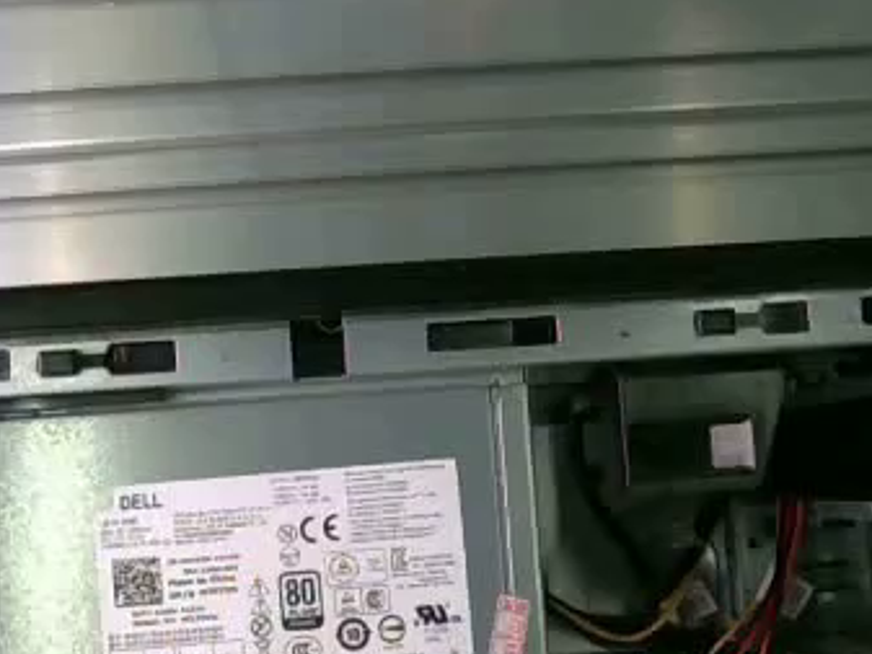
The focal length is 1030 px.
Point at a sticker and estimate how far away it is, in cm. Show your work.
Pixel: (285, 572)
Endpoints: (99, 590), (465, 558)
Span in pixels = √((465 - 99)² + (590 - 558)²) = 367 px
True span ≈ 7.7 cm
Depth = focal length · true span / span in pixels = 1030 · 7.7 / 367 = 21.6 cm
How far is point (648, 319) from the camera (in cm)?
21.1
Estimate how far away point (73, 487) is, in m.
0.215
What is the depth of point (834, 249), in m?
0.213
